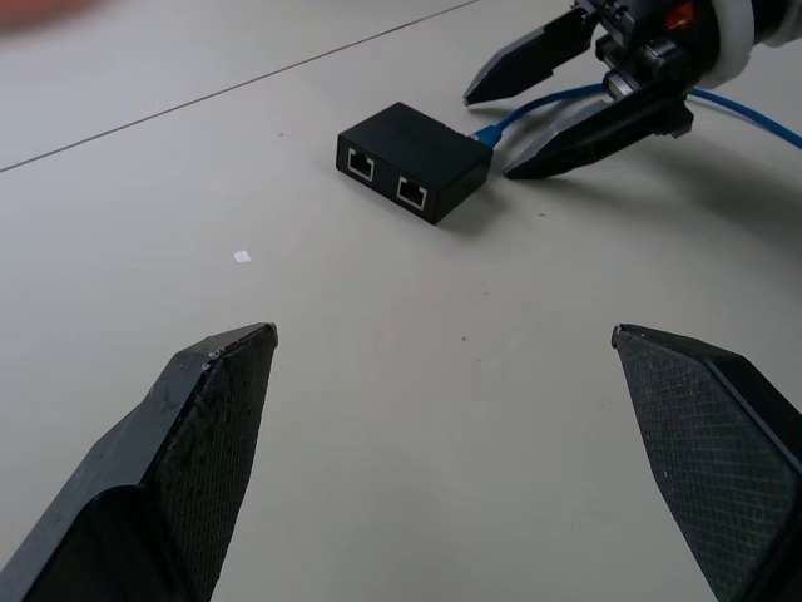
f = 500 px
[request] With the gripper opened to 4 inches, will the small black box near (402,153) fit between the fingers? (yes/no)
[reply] yes
